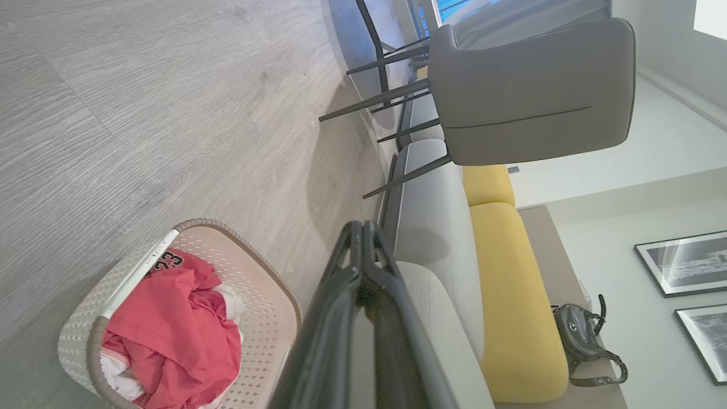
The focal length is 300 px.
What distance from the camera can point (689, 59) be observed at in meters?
2.369

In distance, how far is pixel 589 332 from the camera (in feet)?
5.241

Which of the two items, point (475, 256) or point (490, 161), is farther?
point (475, 256)

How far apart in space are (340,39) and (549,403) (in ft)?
6.882

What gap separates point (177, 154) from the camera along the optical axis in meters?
0.542

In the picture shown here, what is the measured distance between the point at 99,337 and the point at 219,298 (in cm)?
23.2

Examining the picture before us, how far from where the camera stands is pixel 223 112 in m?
0.665

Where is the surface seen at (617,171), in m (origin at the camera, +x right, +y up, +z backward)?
(2.022, 0.264, -2.245)

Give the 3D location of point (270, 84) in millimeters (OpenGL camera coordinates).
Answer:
(-268, 349, -839)

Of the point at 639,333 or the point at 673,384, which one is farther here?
the point at 639,333

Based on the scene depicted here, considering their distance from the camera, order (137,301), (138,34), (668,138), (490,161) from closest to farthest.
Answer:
(137,301), (138,34), (490,161), (668,138)

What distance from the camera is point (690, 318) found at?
62.25 inches

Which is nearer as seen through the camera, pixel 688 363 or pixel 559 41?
pixel 559 41

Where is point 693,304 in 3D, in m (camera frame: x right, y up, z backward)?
(1.941, -0.599, -1.621)

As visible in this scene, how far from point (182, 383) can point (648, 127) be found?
354.7cm

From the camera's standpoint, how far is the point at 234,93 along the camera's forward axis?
2.310 ft

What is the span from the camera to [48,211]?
36.4cm

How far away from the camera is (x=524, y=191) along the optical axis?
2.504 meters

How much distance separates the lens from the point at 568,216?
2.334m

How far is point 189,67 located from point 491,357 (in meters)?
1.660

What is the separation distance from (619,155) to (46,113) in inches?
127.37

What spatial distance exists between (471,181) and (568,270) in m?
0.873

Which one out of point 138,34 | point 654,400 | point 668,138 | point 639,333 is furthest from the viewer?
point 668,138
